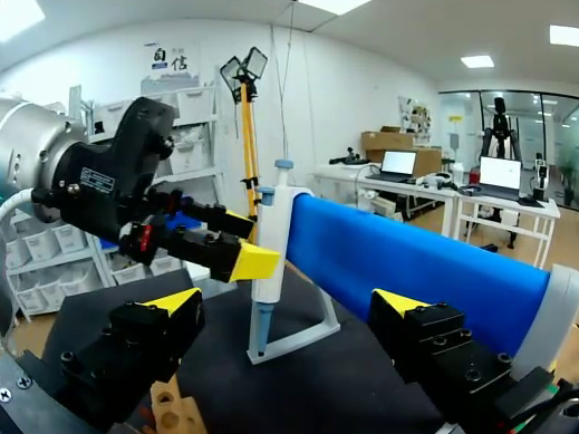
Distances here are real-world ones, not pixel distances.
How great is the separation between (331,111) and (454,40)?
2.34 metres

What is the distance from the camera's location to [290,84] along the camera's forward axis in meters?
2.43

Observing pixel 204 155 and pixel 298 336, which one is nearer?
pixel 298 336

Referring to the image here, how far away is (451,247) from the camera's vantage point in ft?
0.31

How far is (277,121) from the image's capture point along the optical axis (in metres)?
2.43

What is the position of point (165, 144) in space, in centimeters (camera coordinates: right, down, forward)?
(-10.0, -5.8, 16.5)

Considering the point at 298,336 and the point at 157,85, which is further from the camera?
the point at 157,85

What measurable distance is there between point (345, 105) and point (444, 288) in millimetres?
3282

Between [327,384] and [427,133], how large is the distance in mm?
5160

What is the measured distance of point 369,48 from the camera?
2.89 meters

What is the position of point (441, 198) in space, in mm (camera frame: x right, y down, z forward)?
(1022, -120, 1347)

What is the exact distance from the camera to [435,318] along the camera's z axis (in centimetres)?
6.6

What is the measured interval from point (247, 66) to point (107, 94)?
1412 mm

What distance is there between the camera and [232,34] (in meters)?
1.94

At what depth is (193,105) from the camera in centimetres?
154.4

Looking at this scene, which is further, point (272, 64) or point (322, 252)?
point (272, 64)

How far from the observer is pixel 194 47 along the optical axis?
1.79 m

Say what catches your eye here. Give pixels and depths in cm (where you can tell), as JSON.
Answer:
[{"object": "rack", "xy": [180, 425]}, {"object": "pipette", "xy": [269, 240], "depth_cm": 22.1}]
